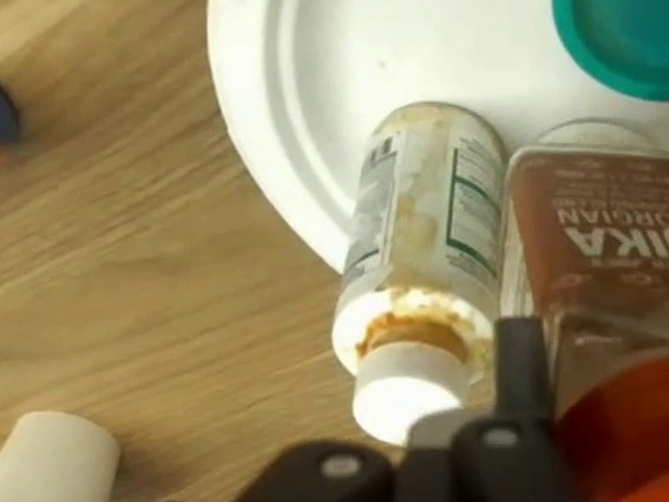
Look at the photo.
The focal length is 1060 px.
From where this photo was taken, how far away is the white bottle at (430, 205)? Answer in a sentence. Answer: The estimated depth of the white bottle at (430, 205) from the camera is 271mm.
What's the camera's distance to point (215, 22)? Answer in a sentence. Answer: Measured from the camera, point (215, 22) is 279mm away.
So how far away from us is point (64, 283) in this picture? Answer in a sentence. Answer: From the viewpoint of this photo, point (64, 283) is 403mm away.
